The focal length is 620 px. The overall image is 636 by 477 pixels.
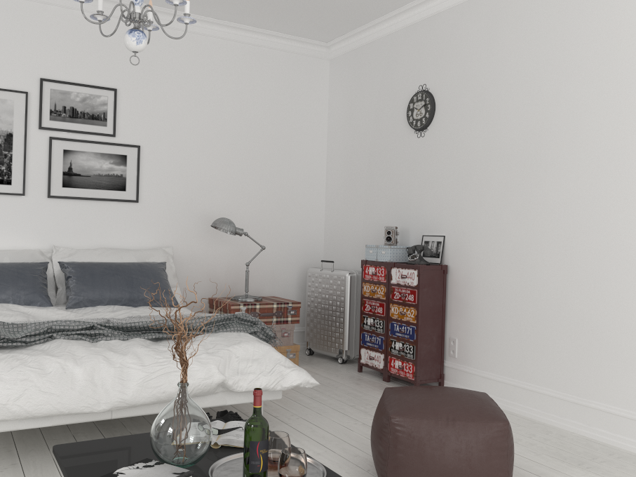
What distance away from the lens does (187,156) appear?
5.51m

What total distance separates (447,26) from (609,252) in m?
2.19

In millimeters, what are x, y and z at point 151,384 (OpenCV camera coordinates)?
(-803, 706, 2995)

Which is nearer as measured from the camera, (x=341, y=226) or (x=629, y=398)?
(x=629, y=398)

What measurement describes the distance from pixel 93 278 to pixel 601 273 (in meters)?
3.41

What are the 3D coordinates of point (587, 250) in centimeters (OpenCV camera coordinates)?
(159, 7, 370)

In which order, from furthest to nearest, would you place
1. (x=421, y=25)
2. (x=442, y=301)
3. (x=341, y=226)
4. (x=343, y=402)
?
(x=341, y=226)
(x=421, y=25)
(x=442, y=301)
(x=343, y=402)

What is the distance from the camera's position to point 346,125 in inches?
235

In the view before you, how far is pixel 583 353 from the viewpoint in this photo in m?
3.71

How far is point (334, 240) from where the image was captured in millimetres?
6084

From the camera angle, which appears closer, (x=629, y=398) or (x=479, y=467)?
(x=479, y=467)

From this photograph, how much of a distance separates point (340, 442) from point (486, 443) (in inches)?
39.6

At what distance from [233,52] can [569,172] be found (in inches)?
129

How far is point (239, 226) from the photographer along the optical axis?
19.0ft

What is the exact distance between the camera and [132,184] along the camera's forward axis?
5258 millimetres

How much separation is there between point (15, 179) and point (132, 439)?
10.4 feet

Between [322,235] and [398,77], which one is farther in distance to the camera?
[322,235]

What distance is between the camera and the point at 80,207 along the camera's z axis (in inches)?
199

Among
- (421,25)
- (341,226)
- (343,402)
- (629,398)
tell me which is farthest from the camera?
(341,226)

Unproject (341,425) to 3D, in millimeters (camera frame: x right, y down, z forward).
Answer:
(142, 1113, 3709)

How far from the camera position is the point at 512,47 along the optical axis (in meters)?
4.22

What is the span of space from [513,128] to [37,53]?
3658mm

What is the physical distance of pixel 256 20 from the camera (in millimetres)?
5541
